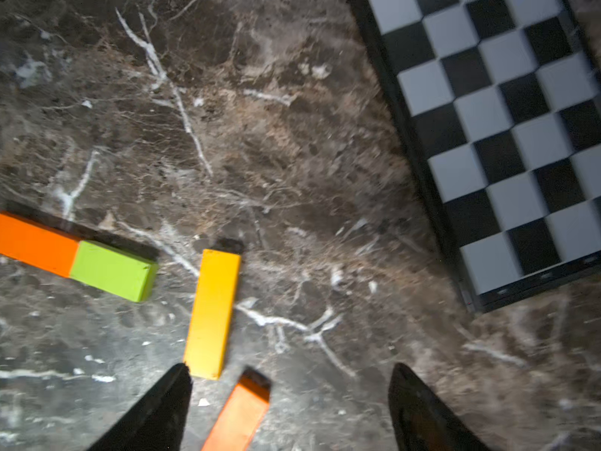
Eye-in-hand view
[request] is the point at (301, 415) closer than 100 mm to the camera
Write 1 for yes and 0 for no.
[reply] 0
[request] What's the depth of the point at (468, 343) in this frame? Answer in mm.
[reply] 208 mm.
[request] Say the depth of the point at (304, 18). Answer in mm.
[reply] 228 mm.
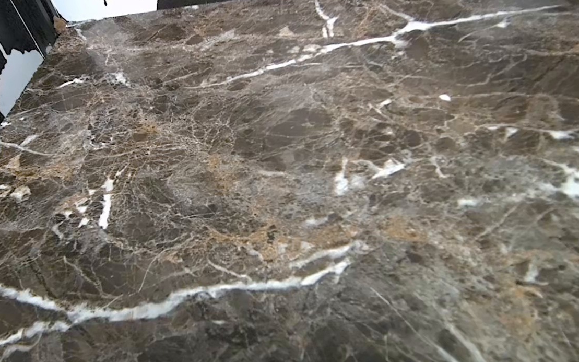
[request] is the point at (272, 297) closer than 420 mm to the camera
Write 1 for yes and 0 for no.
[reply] 1
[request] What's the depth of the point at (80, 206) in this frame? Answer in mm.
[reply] 209 mm.
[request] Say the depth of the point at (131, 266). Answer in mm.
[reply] 183 mm.
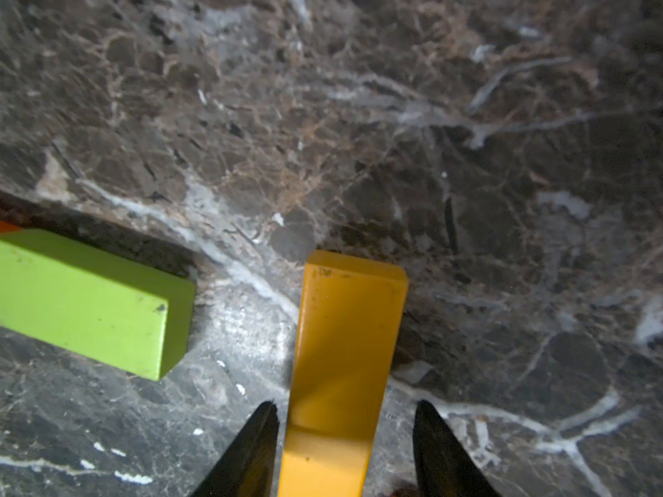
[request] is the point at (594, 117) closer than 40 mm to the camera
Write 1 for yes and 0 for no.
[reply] 0
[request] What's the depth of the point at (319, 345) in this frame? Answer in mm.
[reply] 82 mm.
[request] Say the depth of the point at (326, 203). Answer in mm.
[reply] 88 mm.
